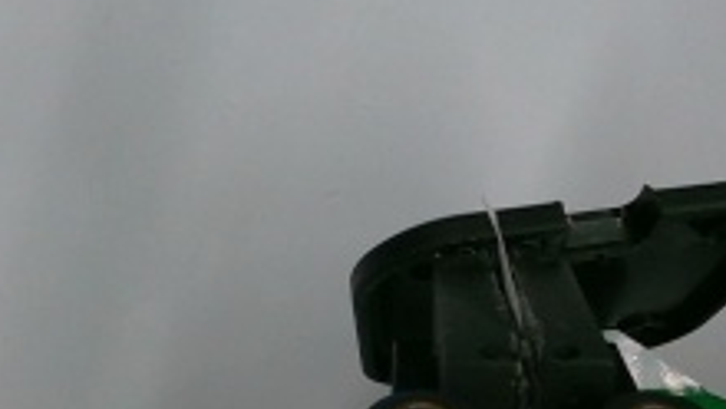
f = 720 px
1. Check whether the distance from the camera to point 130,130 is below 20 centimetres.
no
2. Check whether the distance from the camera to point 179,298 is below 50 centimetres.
yes
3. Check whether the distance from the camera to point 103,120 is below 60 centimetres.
yes
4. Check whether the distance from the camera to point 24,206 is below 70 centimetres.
yes
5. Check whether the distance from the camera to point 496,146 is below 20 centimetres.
no
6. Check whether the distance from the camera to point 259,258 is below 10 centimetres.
no
